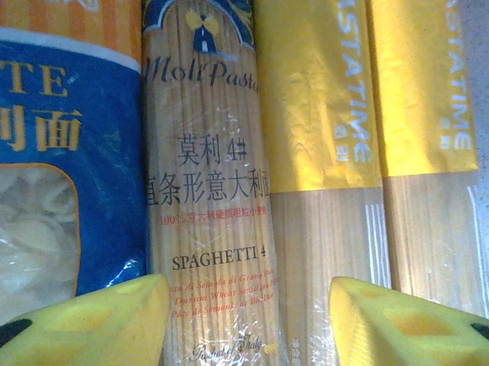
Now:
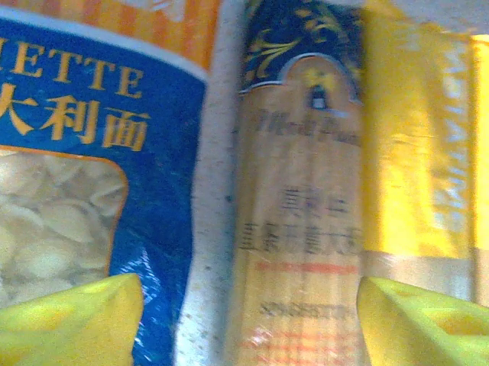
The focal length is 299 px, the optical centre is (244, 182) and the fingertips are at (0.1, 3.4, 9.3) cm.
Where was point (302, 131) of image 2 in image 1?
[190, 76]
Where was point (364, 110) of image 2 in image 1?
[259, 53]
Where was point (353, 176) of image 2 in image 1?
[251, 118]
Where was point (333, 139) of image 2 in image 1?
[225, 82]
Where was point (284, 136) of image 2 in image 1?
[171, 82]
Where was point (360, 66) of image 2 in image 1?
[245, 8]
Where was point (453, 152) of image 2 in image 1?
[351, 86]
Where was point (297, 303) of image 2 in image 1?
[208, 252]
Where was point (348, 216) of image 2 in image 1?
[250, 159]
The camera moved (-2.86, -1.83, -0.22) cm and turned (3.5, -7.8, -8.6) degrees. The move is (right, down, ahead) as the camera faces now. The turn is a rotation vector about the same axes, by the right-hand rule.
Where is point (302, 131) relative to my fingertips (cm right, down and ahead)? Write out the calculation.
Same point in image 1: (190, 76)
Lens distortion: small
Without the rotation = (190, 76) rotated by (-3.5, 7.8, 8.6) degrees = (246, 94)
Disparity in x = 246 − 302 = -56 px
Pixels from centre = 246 − 244 = 2 px
Depth = (focal length × move right − pixels from centre × move ahead) ÷ disparity = (299 × (-2.86) − 2 × (-0.22)) ÷ (-56) = (-855.14 − (-0.44)) ÷ (-56) = -854.7 ÷ (-56) = 15.3 cm
Right of the camera = (x − centre x) × depth ÷ focal length = (302 − 244) × 15.3 ÷ 299 = 3.0 cm
Down from the camera = (y − centre y) × depth ÷ focal length = (131 − 182) × 15.3 ÷ 299 = -2.6 cm
From the fingertips = (right, down, depth) − fingertips = (3.0, -2.6, 15.3) − (0.1, 3.4, 9.3) = (2.9, -6.0, 6.0) cm
Between the fingers? no
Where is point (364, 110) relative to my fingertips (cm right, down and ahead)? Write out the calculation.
Same point in image 1: (259, 53)
Lens distortion: small
Without the rotation = (259, 53) rotated by (-3.5, 7.8, 8.6) degrees = (317, 78)
Disparity in x = 317 − 364 = -47 px
Pixels from centre = 317 − 244 = 73 px
Depth = (focal length × move right − pixels from centre × move ahead) ÷ disparity = (299 × (-2.86) − 73 × (-0.22)) ÷ (-47) = (-855.14 − (-16.06)) ÷ (-47) = -839.08 ÷ (-47) = 17.9 cm
Right of the camera = (x − centre x) × depth ÷ focal length = (364 − 244) × 17.9 ÷ 299 = 7.2 cm
Down from the camera = (y − centre y) × depth ÷ focal length = (110 − 182) × 17.9 ÷ 299 = -4.3 cm
From the fingertips = (right, down, depth) − fingertips = (7.2, -4.3, 17.9) − (0.1, 3.4, 9.3) = (7.1, -7.7, 8.6) cm
Between the fingers? no
